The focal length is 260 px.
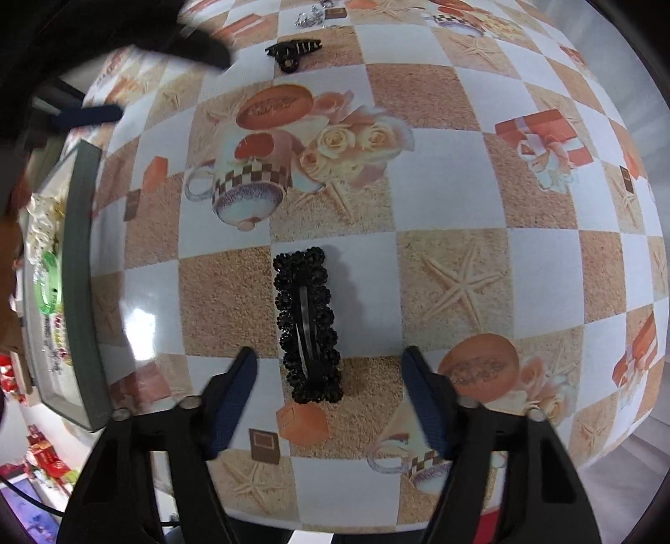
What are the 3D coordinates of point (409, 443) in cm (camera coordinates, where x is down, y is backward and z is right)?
(8.8, -12.1, 4.5)

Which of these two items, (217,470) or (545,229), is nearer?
(545,229)

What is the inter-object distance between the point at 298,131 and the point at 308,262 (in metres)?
0.081

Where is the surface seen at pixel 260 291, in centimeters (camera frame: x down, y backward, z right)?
(0.3, -13.6, -3.7)

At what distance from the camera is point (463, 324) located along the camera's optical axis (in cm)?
12.0

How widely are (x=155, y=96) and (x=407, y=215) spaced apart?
262mm

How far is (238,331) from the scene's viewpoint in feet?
0.453

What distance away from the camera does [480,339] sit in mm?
118

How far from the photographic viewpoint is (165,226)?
148 millimetres

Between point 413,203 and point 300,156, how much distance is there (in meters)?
0.068

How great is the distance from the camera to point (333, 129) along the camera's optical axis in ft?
0.429

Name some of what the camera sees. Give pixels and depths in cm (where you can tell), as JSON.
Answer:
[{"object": "grey tray", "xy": [81, 293]}, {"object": "black beaded snap clip", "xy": [309, 324], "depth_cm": 12.4}, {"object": "green bangle", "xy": [47, 278]}]

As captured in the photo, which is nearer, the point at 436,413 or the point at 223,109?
the point at 436,413

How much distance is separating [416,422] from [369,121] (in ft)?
0.566

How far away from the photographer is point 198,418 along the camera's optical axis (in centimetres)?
6.7

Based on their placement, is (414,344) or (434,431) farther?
(414,344)

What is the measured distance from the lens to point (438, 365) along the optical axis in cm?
12.1

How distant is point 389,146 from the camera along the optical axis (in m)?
0.126
